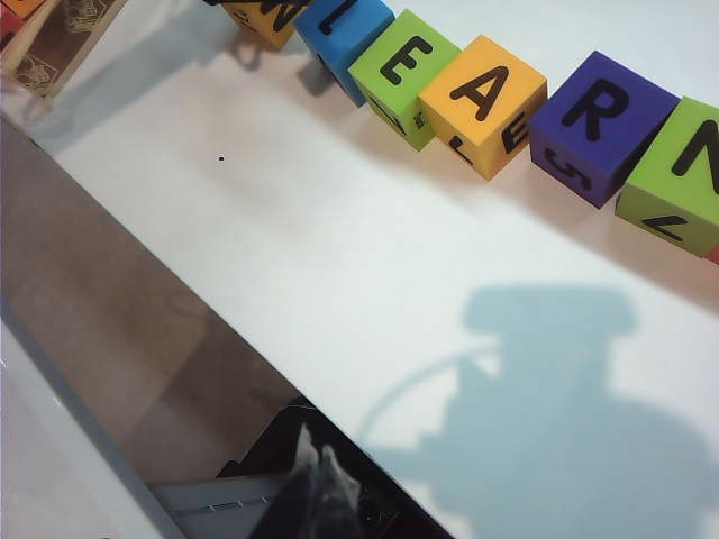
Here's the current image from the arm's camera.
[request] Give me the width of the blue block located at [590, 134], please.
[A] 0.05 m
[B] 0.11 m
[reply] [A] 0.05 m
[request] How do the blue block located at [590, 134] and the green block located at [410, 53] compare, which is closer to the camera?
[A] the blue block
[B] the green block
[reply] [A] the blue block
